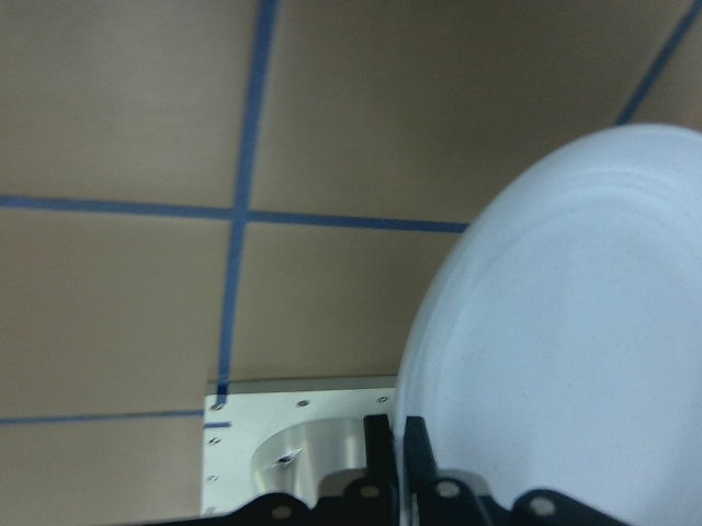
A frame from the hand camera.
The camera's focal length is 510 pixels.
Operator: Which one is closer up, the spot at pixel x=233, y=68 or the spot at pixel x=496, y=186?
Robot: The spot at pixel x=233, y=68.
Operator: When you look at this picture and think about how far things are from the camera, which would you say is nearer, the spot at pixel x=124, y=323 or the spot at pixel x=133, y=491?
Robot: The spot at pixel x=124, y=323.
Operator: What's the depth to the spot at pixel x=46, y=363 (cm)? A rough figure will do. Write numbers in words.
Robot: Forty centimetres.
